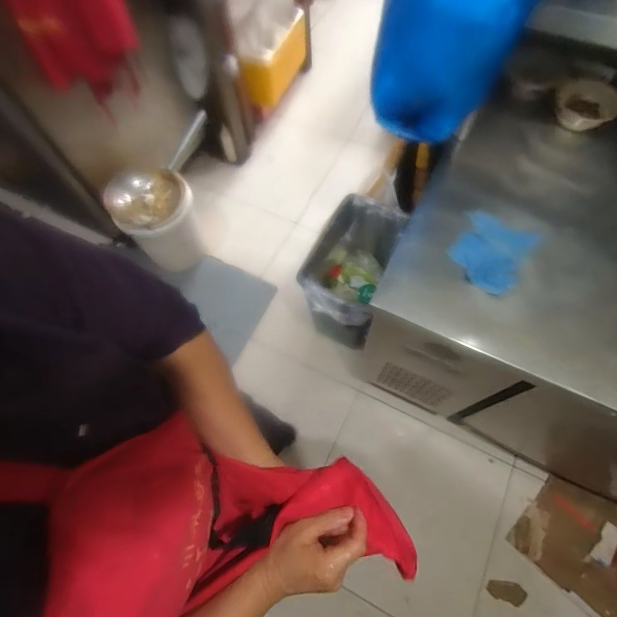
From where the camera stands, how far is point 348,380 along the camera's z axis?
141.1 cm

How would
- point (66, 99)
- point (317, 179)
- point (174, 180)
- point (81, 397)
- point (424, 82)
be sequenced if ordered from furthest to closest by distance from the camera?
point (317, 179)
point (174, 180)
point (66, 99)
point (424, 82)
point (81, 397)

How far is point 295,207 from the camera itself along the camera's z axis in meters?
1.843

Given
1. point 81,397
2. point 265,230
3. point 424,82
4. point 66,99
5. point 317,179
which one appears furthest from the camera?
point 317,179

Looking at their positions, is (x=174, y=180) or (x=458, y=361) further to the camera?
(x=174, y=180)

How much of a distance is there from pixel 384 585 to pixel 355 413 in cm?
54.7

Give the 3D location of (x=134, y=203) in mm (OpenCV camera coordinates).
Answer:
(-654, -394, 1416)

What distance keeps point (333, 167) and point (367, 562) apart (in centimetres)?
172.1

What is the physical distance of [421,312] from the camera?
2.489ft

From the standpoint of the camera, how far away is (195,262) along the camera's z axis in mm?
1601

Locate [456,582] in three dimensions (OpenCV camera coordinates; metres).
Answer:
(0.469, 0.871, 1.195)

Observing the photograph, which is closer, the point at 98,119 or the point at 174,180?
the point at 98,119

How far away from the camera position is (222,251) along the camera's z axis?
1.642m

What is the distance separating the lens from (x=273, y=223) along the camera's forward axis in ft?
5.303

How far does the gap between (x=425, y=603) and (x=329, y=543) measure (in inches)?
41.45

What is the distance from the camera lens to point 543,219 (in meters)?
0.837

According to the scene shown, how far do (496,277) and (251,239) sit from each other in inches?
43.02

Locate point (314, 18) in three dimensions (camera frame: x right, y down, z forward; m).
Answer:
(0.035, -1.803, 2.340)

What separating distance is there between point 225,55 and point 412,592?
6.860ft

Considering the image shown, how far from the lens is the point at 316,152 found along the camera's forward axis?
201.2 cm

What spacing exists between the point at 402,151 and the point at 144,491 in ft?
4.288

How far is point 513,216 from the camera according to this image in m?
0.828

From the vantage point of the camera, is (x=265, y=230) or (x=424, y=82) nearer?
(x=424, y=82)
